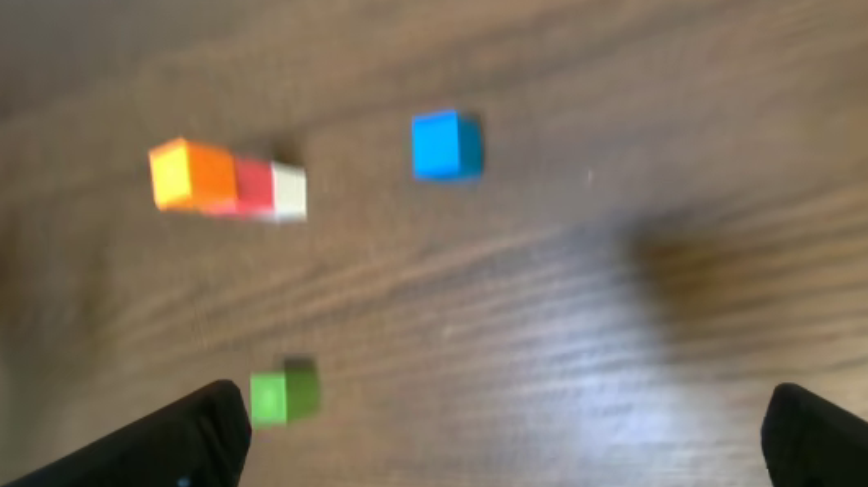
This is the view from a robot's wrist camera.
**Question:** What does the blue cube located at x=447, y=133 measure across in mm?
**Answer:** 35 mm.

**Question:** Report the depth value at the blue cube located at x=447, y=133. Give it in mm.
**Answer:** 267 mm.

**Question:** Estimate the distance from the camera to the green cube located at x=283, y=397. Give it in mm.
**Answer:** 296 mm.

